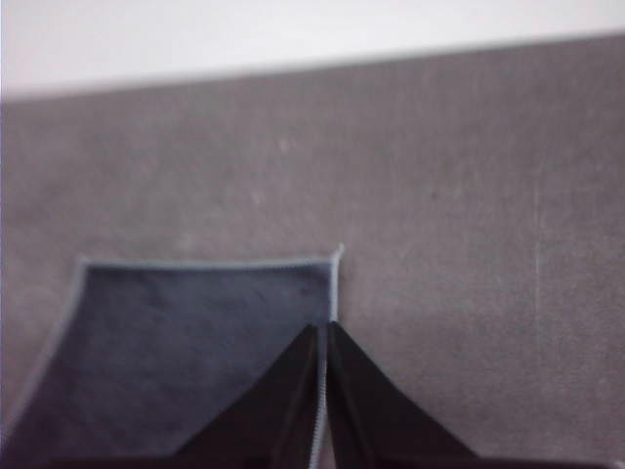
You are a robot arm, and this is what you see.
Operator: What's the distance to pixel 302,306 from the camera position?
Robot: 385 mm
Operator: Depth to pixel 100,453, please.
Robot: 324 mm
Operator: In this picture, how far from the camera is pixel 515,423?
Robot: 302 mm
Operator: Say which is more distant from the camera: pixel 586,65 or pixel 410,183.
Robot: pixel 586,65
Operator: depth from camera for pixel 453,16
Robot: 583 mm
